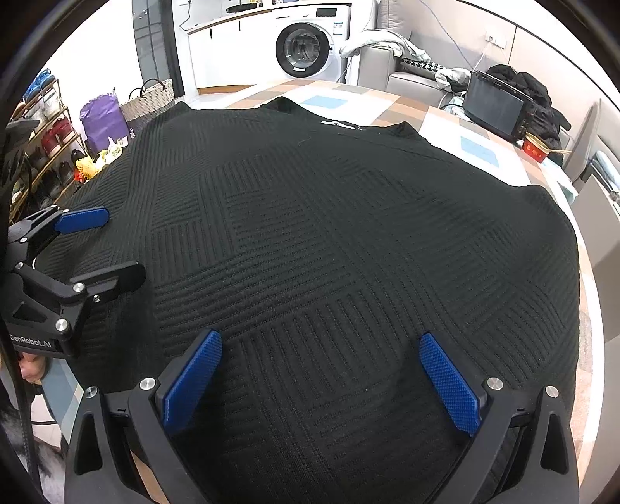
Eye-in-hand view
what's the real distance the surface at 386,224 to the surface at 483,278
A) 2.8 centimetres
B) 7.3 centimetres
C) 4.5 centimetres
=> B
what's the real distance the surface at 268,238 to the surface at 200,96
A) 328.3 centimetres
B) 501.7 centimetres
=> A
what's the real distance the surface at 221,187 to the surface at 399,74
A) 164.1 centimetres
B) 99.5 centimetres
=> A
depth of the surface at 268,238
A) 21.5 centimetres
B) 33.3 centimetres
C) 13.9 centimetres
D) 51.4 centimetres
=> C
The surface at 221,187 and the surface at 421,444: which one is nearer to the camera?
A) the surface at 421,444
B) the surface at 221,187
=> A
What depth does the camera see the surface at 483,278 at?
A) 7.8 centimetres
B) 12.5 centimetres
C) 32.1 centimetres
D) 20.1 centimetres
=> B
depth from camera for the surface at 399,74
A) 110.0 centimetres
B) 59.6 centimetres
=> A
